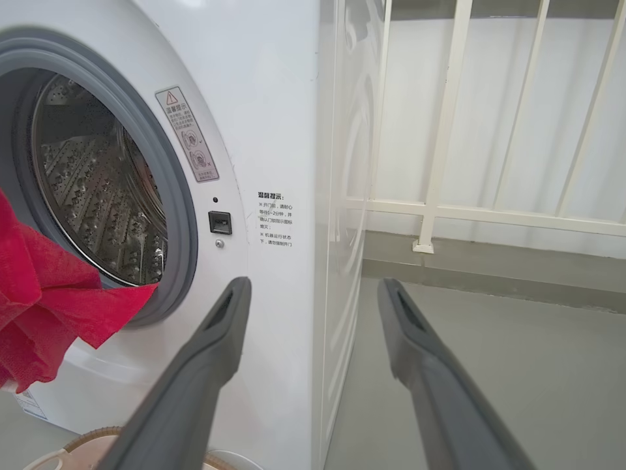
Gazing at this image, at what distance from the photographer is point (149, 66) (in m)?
0.275

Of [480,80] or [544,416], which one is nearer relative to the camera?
[544,416]

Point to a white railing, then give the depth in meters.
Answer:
(538, 220), 1.102 meters

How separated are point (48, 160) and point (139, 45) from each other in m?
0.384

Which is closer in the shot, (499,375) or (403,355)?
(403,355)

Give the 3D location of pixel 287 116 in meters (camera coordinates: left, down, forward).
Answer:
(0.020, -0.086, 0.242)

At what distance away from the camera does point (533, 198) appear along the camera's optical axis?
3.776 feet

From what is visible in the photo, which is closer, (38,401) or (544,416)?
(38,401)

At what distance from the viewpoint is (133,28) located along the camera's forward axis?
264mm

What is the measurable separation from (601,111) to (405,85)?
0.611 m

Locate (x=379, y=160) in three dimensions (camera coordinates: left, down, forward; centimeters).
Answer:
(-24.6, -27.6, 123.0)

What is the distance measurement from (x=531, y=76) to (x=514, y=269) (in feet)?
1.993

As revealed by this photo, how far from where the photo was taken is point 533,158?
1.114 m

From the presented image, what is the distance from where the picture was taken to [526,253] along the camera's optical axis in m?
1.227

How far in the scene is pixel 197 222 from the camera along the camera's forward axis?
0.320 metres

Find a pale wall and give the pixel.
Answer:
(512, 98)

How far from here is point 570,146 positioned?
1072mm

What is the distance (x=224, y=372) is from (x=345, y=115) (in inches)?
11.80

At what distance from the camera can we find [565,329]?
913 millimetres
